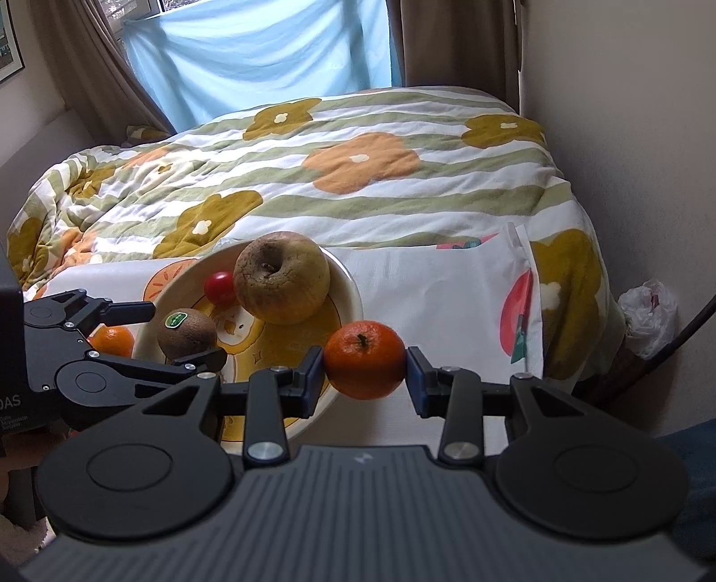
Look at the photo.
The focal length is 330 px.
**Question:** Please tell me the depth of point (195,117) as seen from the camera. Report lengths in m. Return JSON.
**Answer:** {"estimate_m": 1.440}

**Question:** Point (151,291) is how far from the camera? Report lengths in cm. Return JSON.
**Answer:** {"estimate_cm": 32.9}

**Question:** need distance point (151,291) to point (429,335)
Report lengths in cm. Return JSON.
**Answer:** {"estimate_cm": 30.5}

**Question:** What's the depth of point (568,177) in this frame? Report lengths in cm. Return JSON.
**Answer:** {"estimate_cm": 87.1}

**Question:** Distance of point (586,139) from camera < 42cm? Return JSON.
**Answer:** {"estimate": false}

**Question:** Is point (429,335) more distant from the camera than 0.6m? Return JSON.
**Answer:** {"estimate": false}

